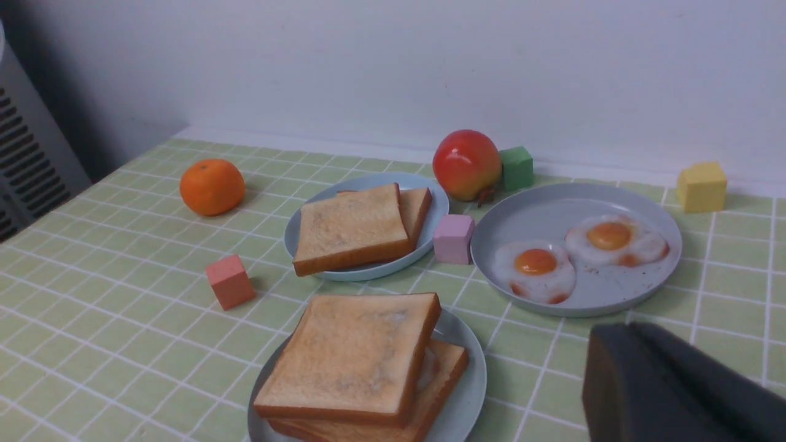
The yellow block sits 52.9cm from the camera.
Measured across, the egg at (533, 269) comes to 7.8cm.
